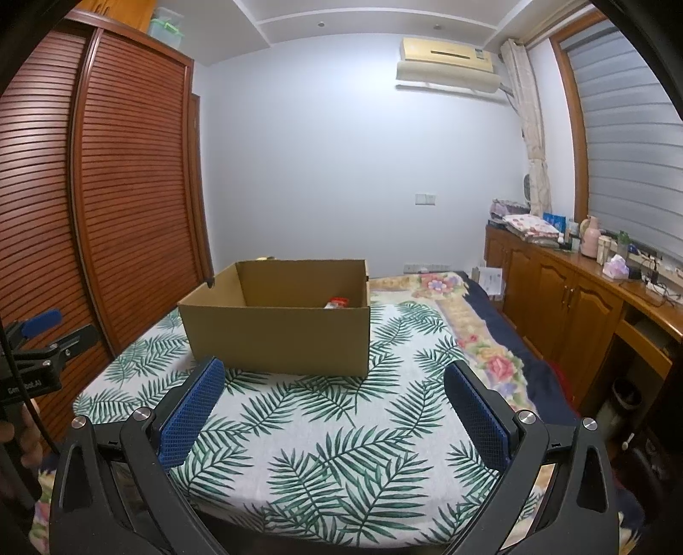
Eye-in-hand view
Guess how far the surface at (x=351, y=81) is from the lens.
about 170.4 centimetres

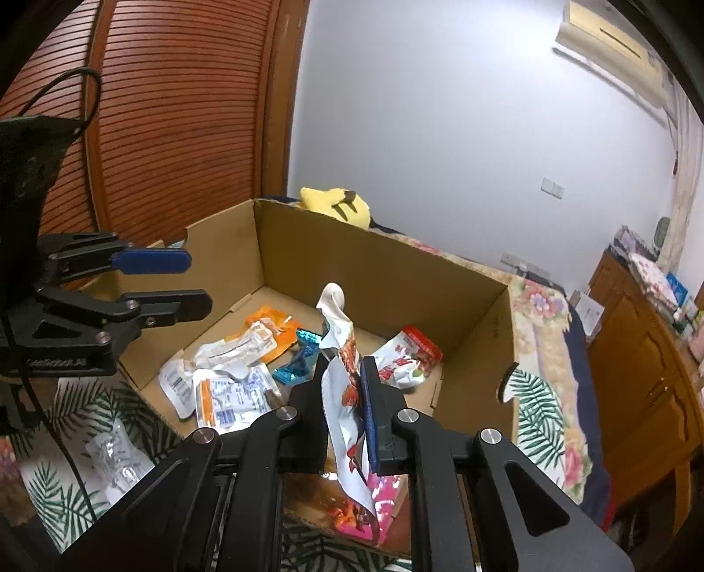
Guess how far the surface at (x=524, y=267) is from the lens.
about 166.7 centimetres

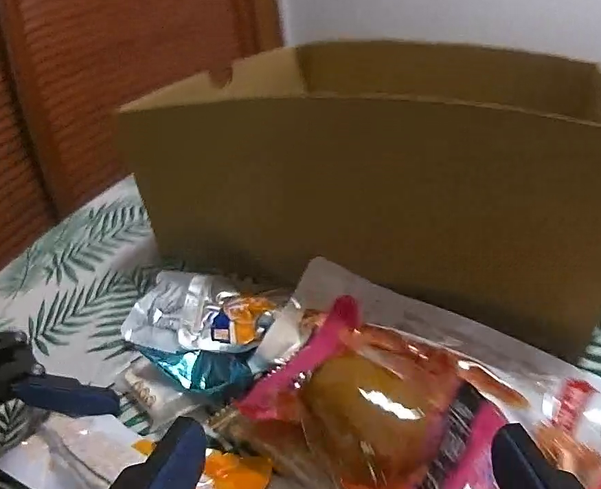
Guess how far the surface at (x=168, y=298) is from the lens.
about 25.1 centimetres

